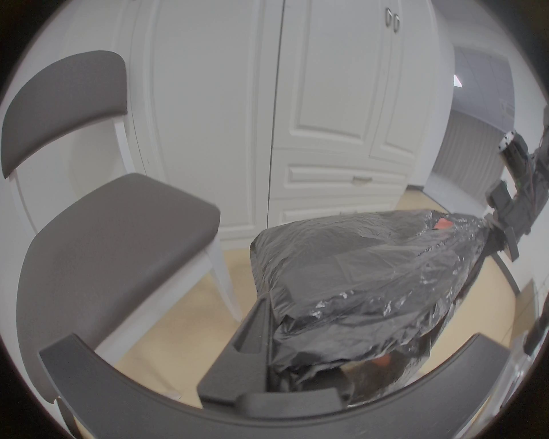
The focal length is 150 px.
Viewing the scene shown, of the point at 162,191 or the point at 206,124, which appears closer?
the point at 162,191

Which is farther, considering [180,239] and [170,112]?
[170,112]

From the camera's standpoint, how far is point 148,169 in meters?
0.354

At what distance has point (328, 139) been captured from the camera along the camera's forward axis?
1.417ft

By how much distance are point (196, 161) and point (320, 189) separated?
43.9 cm

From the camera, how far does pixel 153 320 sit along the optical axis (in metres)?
0.124

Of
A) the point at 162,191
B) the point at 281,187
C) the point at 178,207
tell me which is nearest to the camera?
the point at 178,207

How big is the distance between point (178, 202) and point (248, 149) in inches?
11.47

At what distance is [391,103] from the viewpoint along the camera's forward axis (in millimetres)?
369

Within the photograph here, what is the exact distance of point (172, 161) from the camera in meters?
0.365

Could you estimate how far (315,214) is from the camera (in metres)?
0.636

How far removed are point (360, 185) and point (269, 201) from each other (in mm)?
409

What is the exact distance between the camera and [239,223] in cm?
57.0

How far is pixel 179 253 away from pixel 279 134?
0.403 m

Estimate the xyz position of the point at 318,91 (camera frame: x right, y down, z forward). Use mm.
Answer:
(127, -366, 331)

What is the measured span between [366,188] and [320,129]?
35.9 cm

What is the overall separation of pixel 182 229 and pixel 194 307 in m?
0.463

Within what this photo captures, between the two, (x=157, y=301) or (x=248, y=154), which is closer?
(x=157, y=301)

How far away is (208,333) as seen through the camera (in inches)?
14.97

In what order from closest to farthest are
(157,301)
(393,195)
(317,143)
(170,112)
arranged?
(157,301) < (170,112) < (317,143) < (393,195)

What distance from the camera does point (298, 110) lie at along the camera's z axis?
1.178 ft

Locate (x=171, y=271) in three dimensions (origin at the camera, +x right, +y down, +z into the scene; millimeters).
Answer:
(-93, 47, 115)

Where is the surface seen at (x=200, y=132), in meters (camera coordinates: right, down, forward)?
(-0.198, -0.236, 0.341)
